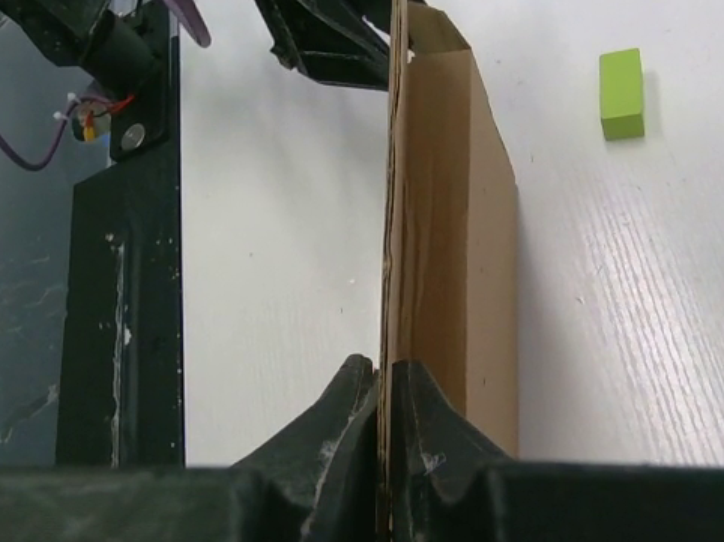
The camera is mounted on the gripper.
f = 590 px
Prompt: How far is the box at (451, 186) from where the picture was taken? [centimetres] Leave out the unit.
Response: 23.0

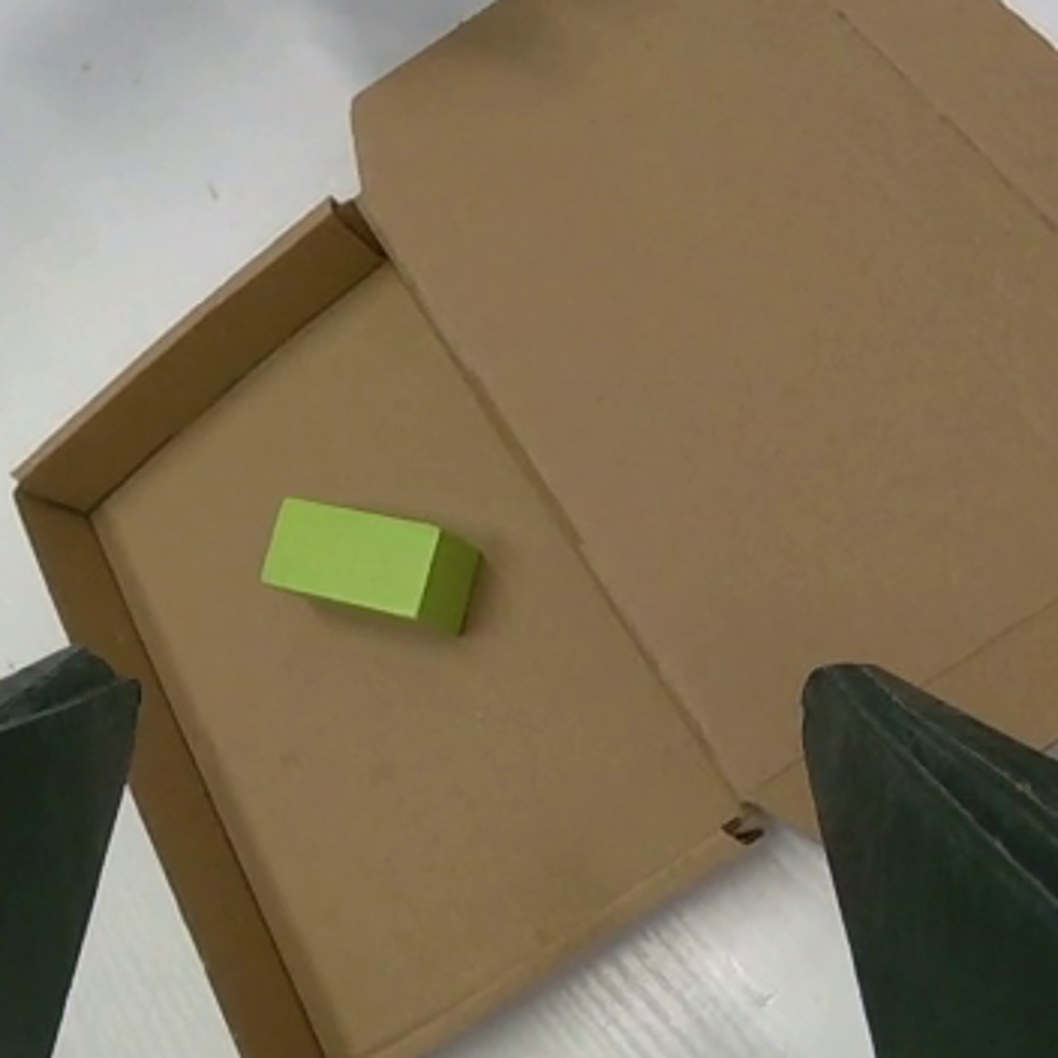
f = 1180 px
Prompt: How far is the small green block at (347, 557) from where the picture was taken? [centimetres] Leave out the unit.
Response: 30.6

